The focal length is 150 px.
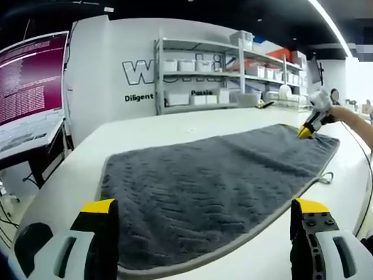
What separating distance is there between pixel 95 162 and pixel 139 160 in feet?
0.46

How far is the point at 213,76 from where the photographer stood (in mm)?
2864

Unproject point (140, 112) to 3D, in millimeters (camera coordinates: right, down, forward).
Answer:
(-852, -494, 2617)

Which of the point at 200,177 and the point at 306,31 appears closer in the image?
the point at 200,177

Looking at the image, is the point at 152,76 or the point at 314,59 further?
the point at 152,76

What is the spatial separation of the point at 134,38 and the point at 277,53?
406.8 cm

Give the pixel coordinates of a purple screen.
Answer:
[20, 84]

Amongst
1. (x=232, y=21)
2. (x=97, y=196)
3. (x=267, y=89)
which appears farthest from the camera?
(x=267, y=89)

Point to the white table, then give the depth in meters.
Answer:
(158, 131), 0.633 meters

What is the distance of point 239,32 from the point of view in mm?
2332

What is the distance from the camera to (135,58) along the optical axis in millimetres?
2333

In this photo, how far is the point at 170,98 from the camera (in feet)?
8.04

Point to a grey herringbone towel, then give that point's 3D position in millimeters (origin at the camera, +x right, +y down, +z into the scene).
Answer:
[207,179], at (34, 66, 242)

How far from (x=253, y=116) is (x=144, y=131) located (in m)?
0.65

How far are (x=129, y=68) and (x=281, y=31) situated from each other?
397.0 centimetres

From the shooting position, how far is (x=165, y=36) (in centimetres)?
240.8

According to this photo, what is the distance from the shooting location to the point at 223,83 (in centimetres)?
304.4

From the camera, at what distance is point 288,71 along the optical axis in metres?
3.27

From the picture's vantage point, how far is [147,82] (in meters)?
2.54

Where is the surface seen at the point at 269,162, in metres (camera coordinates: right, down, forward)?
(0.172, 0.047, 0.277)
